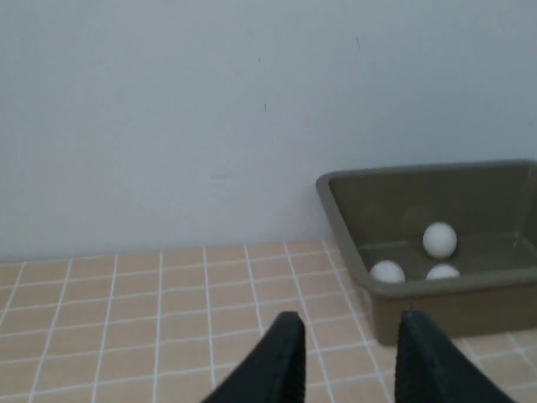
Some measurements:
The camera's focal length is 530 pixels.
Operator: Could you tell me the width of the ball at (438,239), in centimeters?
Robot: About 4.0 cm
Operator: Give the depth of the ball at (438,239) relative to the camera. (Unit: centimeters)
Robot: About 62.5 cm
